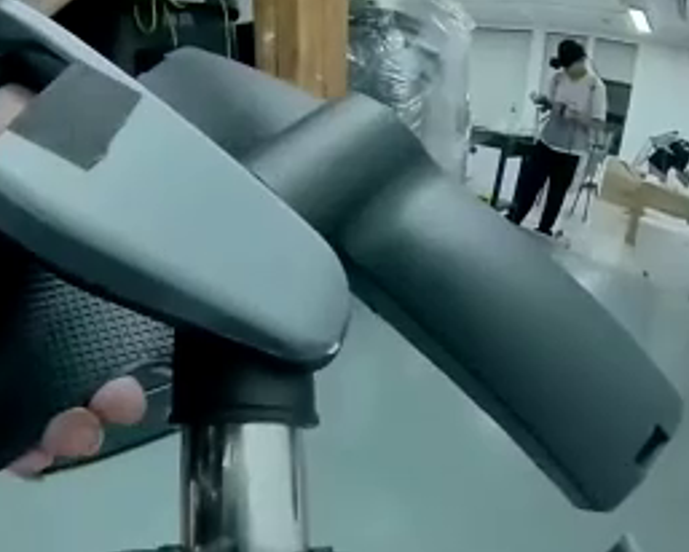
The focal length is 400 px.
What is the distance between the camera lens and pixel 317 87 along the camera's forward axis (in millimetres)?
917

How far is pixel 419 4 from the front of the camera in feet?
4.285

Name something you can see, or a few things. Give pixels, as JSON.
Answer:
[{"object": "chrome wand", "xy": [239, 534]}]

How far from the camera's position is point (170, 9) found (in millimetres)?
1110

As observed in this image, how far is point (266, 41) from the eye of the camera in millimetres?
889

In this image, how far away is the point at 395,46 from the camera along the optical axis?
4.344 ft

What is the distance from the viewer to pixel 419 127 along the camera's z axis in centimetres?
146.1

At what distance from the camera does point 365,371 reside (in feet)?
3.929
